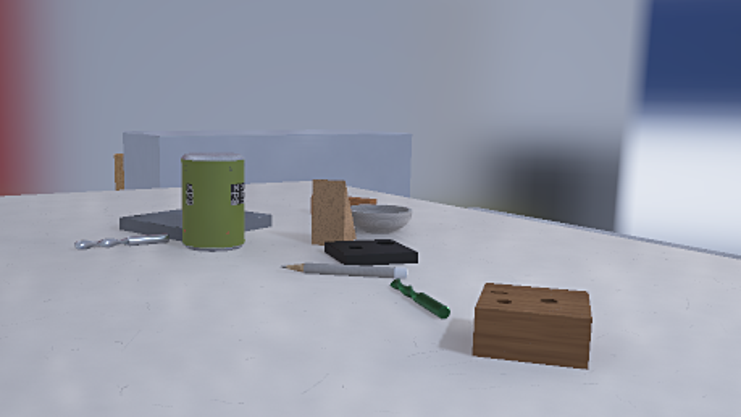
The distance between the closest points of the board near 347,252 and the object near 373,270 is 35 mm.
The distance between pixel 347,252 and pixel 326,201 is 113 mm.
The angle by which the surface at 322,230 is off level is 90 degrees.
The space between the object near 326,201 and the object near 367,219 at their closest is 26 mm.
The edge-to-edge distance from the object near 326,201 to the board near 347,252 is 24 mm.
